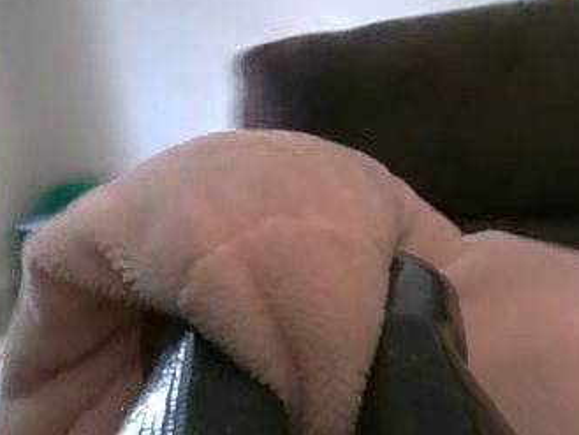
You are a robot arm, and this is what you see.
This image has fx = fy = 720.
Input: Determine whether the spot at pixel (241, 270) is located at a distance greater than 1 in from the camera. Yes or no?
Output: yes
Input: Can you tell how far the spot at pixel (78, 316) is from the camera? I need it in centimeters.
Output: 9.1 cm
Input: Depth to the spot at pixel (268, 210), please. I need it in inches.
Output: 2.8 in
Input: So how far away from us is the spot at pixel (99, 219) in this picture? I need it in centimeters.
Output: 8.0 cm
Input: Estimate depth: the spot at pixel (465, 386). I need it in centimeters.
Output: 6.2 cm
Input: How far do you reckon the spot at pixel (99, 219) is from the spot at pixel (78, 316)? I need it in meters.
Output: 0.018 m
